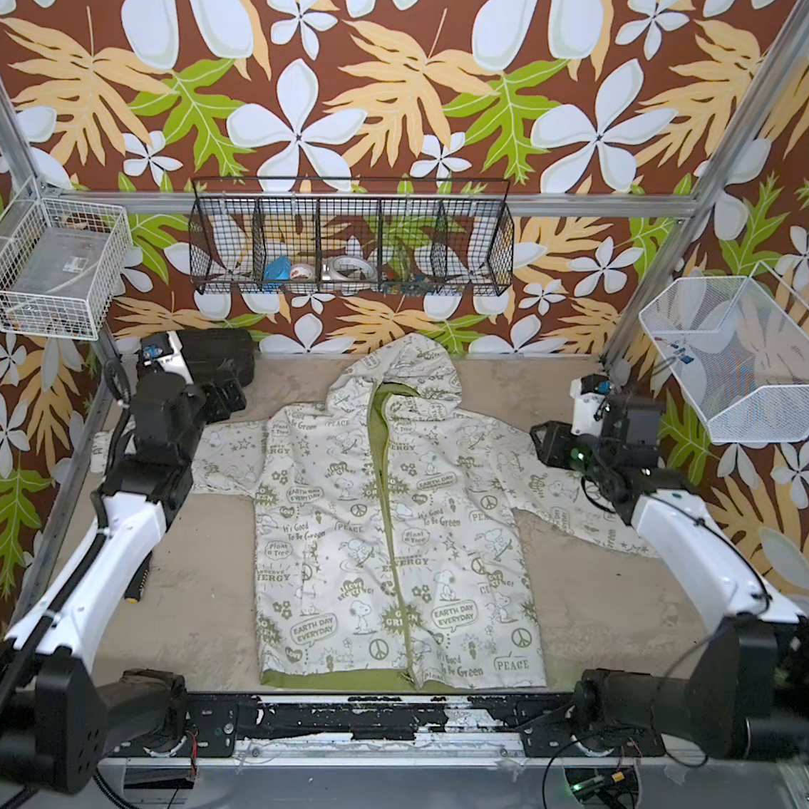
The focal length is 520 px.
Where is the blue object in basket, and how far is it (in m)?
(281, 269), 0.944 m
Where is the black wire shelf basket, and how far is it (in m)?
(276, 234), 0.977 m
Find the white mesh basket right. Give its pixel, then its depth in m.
(757, 364), 0.830 m
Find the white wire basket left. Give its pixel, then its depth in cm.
(57, 269), 87.3 cm
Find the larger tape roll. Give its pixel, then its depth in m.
(363, 269), 0.993 m
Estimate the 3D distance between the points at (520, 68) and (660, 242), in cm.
47.3
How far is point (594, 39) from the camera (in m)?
0.77
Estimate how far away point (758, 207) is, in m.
0.84
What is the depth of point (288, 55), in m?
0.78
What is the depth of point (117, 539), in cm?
51.2
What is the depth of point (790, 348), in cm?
76.8
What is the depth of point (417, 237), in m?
0.99
